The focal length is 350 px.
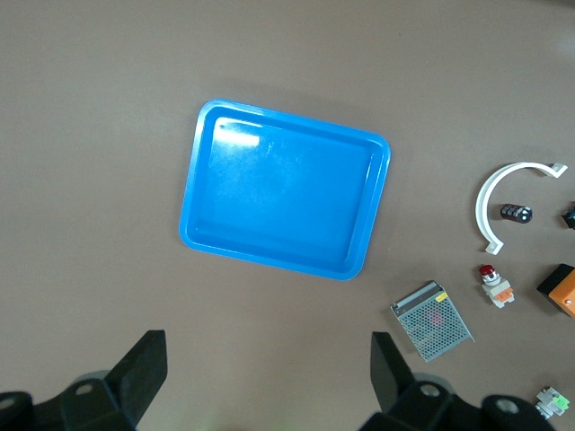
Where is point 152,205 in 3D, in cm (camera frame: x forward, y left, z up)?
(63.4, 25.2, 2.6)

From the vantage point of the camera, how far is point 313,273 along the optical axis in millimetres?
631

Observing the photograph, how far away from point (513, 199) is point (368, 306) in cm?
33.5

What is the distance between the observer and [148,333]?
14.2 centimetres

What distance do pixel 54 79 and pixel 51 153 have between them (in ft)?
0.41

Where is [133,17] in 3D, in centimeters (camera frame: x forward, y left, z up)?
(58.4, 26.6, 34.2)

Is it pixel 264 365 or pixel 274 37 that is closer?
pixel 274 37

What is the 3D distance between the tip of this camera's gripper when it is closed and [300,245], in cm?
48.7

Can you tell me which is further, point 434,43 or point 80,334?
point 80,334

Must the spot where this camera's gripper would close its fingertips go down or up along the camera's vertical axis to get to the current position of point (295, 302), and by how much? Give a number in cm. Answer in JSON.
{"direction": "down", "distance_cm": 9.6}

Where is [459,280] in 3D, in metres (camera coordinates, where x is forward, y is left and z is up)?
(0.665, -0.325, -0.118)

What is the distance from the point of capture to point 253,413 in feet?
2.31

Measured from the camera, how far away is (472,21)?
591 mm

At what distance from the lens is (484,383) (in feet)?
2.29

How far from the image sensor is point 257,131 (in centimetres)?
61.6

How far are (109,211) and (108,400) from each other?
60.8 centimetres

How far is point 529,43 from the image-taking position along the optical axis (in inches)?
23.53

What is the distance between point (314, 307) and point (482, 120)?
45.9 centimetres

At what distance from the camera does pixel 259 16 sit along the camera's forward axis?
58.7cm

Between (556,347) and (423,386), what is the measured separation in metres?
0.79

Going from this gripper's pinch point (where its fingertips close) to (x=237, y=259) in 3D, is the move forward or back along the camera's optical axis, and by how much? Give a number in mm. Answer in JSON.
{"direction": "forward", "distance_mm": 463}

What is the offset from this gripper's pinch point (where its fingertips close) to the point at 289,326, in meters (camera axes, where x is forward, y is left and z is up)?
(0.510, -0.009, -0.145)

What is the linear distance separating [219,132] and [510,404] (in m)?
0.59

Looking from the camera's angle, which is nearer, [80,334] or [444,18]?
[444,18]

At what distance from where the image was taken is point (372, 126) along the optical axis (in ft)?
2.03
